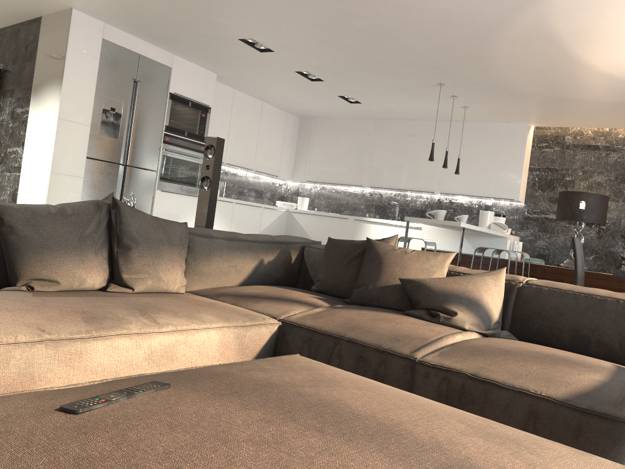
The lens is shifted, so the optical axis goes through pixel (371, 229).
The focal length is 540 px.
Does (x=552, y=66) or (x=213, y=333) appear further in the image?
(x=552, y=66)

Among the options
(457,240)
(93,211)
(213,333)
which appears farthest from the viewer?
(457,240)

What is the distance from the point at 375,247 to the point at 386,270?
0.18 meters

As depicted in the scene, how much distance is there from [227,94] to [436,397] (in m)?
6.35

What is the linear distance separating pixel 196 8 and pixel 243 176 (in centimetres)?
379

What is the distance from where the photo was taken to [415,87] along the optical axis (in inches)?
240

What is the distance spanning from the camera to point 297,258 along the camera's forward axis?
326cm

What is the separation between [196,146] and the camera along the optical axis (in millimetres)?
6534

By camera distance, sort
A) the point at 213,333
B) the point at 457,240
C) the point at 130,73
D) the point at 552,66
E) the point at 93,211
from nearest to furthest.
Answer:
the point at 213,333, the point at 93,211, the point at 552,66, the point at 130,73, the point at 457,240

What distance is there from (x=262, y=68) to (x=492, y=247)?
3.55 m

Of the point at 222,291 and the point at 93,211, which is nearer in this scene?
the point at 93,211

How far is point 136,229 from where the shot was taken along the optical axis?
86.7 inches

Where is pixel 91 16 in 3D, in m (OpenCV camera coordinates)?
(-2.68, -2.04, 5.15)

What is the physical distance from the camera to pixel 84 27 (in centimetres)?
511

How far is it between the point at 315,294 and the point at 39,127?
4.04m

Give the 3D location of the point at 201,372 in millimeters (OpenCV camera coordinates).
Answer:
(-402, 338, 1270)

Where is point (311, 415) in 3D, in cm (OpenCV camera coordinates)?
(-11, 34, 98)

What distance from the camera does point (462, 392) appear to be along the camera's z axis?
5.59ft

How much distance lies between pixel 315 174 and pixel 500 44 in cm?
454

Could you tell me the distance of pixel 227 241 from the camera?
9.45 ft

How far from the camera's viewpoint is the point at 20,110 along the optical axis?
17.9 feet

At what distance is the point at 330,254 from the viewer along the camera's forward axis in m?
2.98

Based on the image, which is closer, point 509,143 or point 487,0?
point 487,0
